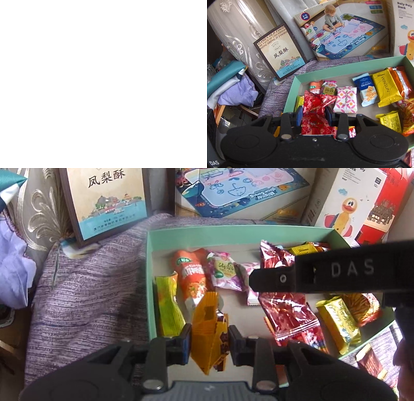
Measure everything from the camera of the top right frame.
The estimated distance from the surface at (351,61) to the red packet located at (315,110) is 10.7 in.
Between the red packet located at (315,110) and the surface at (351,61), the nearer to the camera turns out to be the red packet located at (315,110).
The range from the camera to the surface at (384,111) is 7.2 in.
